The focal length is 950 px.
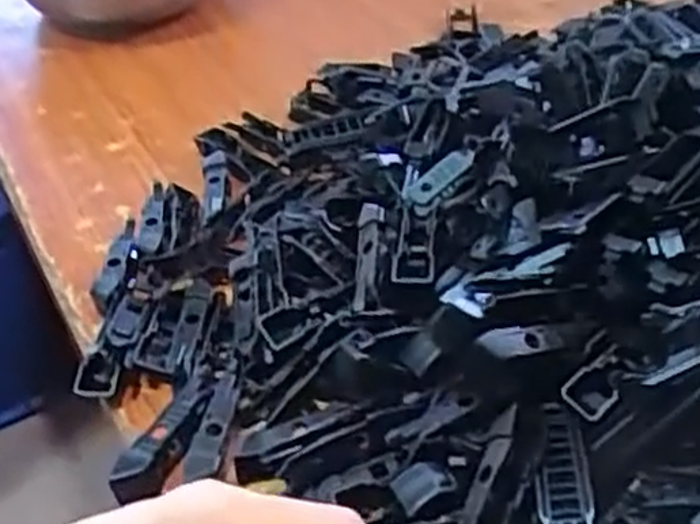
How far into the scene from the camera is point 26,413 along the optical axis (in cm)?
118.7

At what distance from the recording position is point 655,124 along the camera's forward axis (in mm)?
436

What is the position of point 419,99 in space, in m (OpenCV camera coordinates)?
(0.041, -0.097, 0.559)

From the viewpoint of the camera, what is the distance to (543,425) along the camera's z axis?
1.241 ft

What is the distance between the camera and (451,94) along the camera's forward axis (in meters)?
0.501

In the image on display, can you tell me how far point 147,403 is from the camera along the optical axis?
1.456 feet

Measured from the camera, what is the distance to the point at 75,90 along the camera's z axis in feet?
2.159

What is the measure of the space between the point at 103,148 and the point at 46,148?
0.035 meters

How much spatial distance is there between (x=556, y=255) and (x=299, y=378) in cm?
12.6

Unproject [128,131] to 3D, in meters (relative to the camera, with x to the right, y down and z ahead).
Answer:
(-0.146, -0.087, 0.620)

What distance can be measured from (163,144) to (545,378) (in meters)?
0.317

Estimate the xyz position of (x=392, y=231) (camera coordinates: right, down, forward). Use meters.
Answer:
(0.020, -0.015, 0.457)

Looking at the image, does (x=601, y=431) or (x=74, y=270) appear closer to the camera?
(x=601, y=431)

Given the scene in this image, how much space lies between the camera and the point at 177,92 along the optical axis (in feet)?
2.146

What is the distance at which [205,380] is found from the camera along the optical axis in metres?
0.427

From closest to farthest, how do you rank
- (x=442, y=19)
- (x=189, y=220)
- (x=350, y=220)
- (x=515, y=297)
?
1. (x=515, y=297)
2. (x=350, y=220)
3. (x=189, y=220)
4. (x=442, y=19)

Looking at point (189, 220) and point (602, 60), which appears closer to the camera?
point (602, 60)

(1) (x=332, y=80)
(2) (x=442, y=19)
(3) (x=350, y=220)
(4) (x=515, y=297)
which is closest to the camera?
(4) (x=515, y=297)

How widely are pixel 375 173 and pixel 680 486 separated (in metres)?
0.249

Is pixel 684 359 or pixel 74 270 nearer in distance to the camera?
pixel 684 359

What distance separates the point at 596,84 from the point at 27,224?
329 mm

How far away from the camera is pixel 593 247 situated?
0.407 m

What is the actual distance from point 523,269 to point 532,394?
0.059m
